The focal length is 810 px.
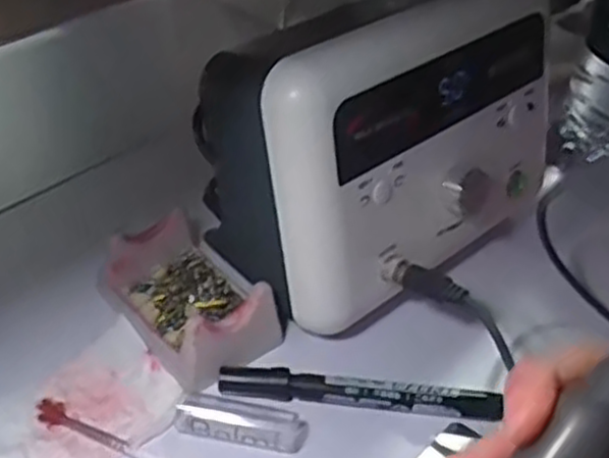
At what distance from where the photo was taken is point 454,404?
16.13 inches

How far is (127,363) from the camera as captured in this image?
1.380 feet

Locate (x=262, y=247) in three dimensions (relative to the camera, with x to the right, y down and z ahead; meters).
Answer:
(-0.023, 0.010, 0.437)

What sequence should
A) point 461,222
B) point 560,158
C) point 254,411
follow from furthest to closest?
point 560,158, point 461,222, point 254,411

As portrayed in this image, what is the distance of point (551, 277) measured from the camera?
489mm

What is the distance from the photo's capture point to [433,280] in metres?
0.418

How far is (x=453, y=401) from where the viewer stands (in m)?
0.410

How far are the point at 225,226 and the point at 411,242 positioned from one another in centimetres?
10.7

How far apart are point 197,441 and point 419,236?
0.547ft

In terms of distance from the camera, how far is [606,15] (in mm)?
567

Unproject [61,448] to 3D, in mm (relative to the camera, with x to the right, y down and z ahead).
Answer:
(-115, 104, 382)

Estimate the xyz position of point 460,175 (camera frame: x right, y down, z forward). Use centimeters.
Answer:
(9.0, -3.1, 46.5)

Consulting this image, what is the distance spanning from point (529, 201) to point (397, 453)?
21.8 cm

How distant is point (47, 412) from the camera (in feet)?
1.297

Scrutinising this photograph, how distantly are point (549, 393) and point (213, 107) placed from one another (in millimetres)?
254

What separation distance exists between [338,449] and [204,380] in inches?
3.02

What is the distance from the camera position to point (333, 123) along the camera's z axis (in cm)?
38.4

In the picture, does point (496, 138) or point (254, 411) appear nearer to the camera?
point (254, 411)

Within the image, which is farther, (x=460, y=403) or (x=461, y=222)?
(x=461, y=222)

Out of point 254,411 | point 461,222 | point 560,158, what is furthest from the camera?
point 560,158

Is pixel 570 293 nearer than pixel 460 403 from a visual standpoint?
No

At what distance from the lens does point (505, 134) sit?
0.488m

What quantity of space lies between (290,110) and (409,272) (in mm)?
113
